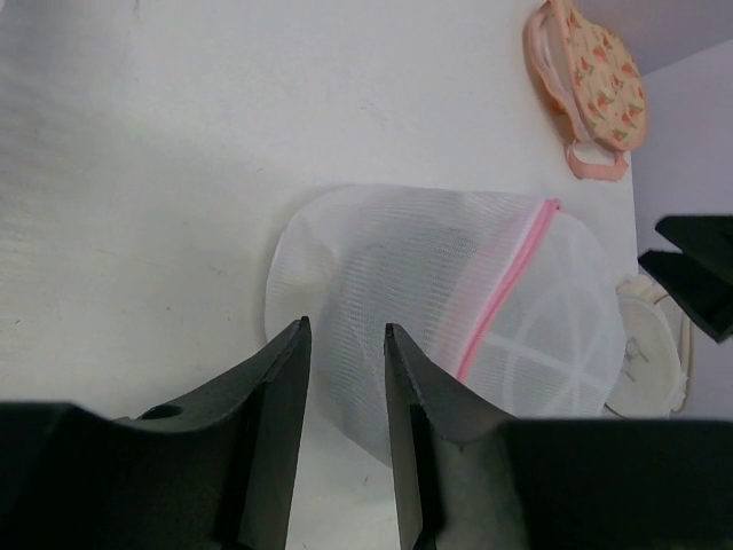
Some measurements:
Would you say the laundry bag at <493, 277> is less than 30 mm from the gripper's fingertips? No.
